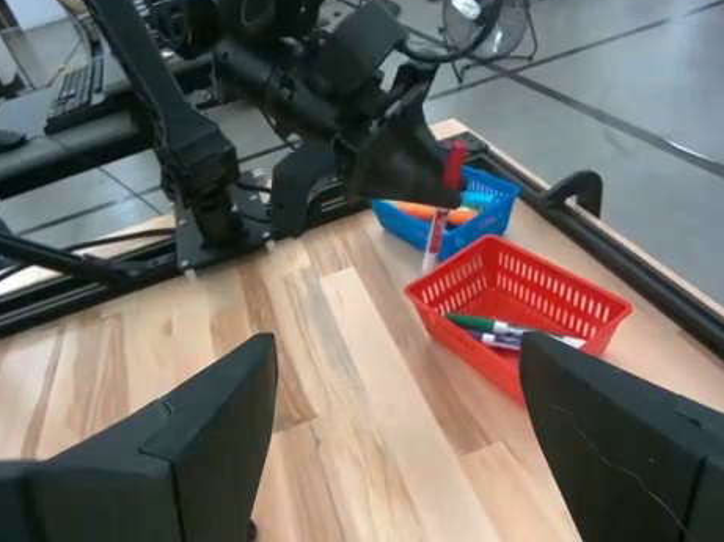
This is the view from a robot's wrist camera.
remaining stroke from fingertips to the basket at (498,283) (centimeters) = 37.4
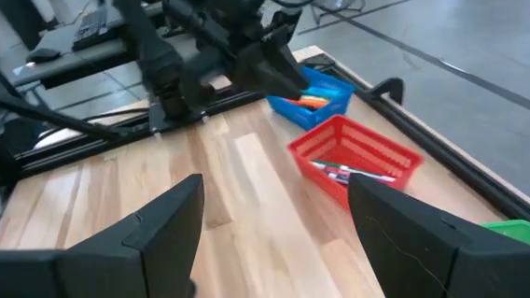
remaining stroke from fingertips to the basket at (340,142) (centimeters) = 37.5
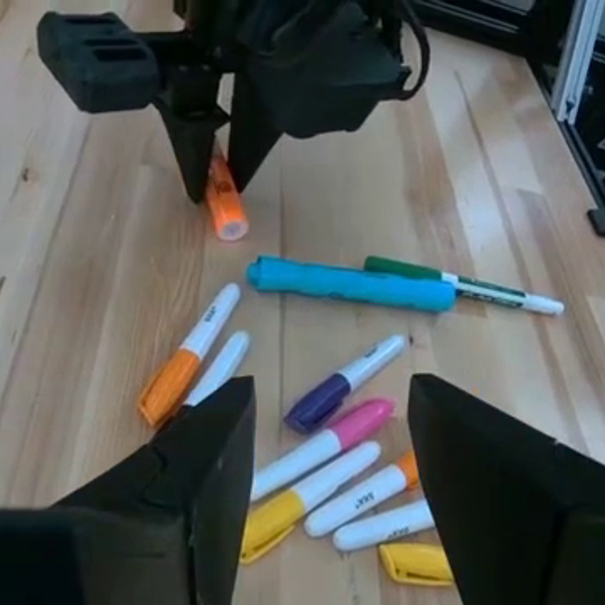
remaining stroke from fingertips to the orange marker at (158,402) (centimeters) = 11.1
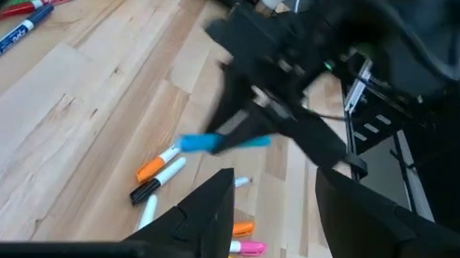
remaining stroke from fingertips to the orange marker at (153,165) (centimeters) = 20.9
